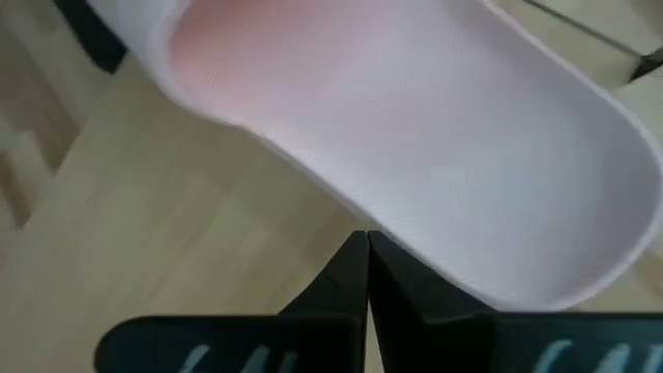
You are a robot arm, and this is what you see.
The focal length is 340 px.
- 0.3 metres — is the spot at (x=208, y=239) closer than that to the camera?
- Yep
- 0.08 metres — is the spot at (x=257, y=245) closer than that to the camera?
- Nope
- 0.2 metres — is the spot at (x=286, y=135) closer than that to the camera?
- Yep
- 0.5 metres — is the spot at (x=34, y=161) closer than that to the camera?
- Yep
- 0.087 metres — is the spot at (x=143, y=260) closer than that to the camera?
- Nope
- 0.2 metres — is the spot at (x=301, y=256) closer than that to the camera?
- Yep
